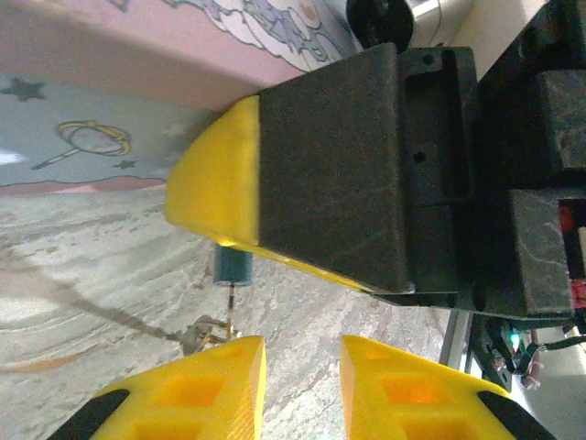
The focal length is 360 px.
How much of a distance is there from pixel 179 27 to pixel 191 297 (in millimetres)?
104

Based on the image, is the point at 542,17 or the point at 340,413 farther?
the point at 340,413

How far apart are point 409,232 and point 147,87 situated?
6.3 centimetres

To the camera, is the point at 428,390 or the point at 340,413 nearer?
the point at 428,390

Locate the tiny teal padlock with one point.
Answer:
(233,266)

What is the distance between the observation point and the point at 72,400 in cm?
10.6

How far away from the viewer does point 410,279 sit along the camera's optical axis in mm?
75

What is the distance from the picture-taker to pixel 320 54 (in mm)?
117

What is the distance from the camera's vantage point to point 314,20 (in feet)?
0.403

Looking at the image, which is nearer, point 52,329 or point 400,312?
point 52,329

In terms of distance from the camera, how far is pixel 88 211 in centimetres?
12.6

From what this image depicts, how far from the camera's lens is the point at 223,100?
85mm

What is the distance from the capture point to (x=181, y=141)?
0.334 ft

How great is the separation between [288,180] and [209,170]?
0.022m

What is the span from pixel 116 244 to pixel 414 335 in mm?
215

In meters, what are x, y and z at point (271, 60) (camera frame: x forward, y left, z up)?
(0.092, 0.007, 0.041)

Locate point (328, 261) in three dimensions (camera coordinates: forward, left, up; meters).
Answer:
(0.075, -0.006, -0.008)

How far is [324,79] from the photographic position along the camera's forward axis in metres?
0.081
